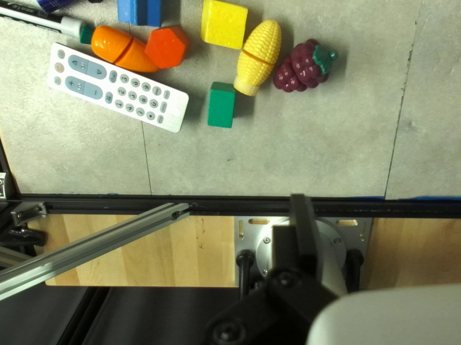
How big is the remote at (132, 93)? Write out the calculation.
Physical span ≈ 14.9 cm
Edges: (50, 63), (184, 113)
Span in pixels = √((184 − 50)² + (113 − 63)²) = 143 px
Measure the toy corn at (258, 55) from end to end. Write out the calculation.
Physical span ≈ 7.8 cm
Edges: (241, 92), (275, 21)
Span in pixels = √((275 − 241)² + (92 − 21)²) = 79 px
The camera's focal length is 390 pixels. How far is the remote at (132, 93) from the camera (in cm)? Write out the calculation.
Depth = focal length × physical span / span in pixels = 390 × 14.9 / 143 = 40.6 cm
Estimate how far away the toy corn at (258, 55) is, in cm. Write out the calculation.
Depth = focal length × physical span / span in pixels = 390 × 7.8 / 79 = 38.5 cm
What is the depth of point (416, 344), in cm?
6.9
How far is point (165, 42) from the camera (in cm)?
38.2
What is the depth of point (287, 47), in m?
0.42
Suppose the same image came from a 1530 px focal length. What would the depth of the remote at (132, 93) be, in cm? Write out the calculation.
Depth = focal length × physical span / span in pixels = 1530 × 14.9 / 143 = 159.4 cm
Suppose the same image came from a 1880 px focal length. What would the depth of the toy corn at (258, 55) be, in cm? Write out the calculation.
Depth = focal length × physical span / span in pixels = 1880 × 7.8 / 79 = 185.6 cm
